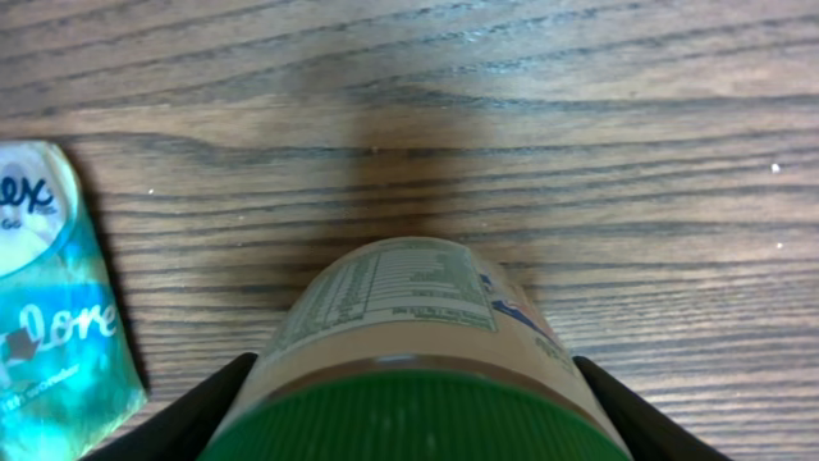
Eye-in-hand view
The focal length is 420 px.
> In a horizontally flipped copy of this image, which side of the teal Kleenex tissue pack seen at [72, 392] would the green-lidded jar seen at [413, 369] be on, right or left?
left
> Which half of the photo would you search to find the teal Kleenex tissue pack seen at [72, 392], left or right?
left
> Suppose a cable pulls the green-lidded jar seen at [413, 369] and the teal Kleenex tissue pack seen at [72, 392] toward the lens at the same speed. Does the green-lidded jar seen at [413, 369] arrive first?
yes
